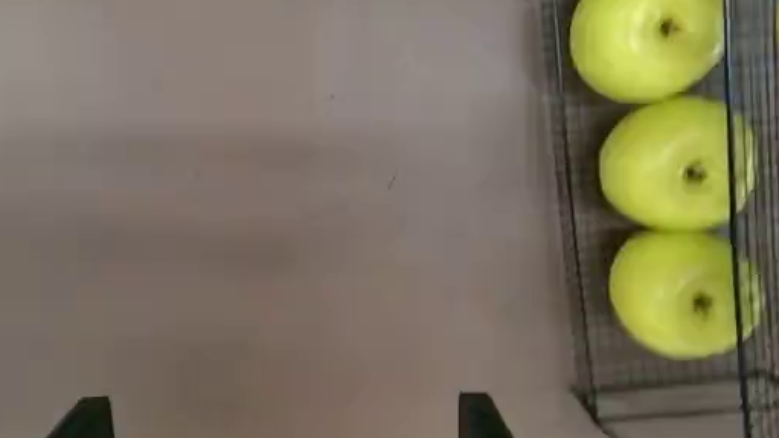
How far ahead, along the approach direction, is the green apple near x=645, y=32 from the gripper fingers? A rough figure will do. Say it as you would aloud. twelve inches
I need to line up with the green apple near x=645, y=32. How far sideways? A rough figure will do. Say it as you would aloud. ten inches to the right
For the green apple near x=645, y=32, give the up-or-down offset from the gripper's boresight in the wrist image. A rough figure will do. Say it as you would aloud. five inches up
